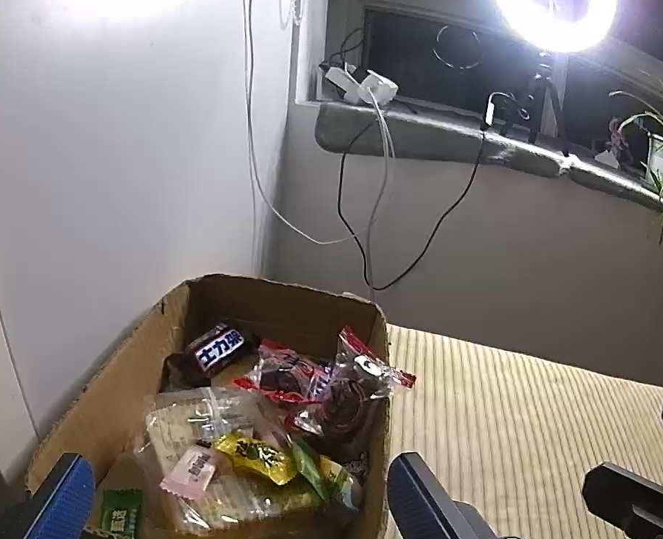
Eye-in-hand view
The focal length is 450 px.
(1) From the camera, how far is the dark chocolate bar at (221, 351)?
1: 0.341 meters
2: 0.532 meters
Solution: 1: 0.341 meters
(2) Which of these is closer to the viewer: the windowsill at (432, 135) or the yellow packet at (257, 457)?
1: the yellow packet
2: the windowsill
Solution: 1: the yellow packet
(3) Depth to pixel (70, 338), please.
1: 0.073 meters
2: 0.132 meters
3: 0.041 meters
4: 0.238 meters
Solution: 4: 0.238 meters
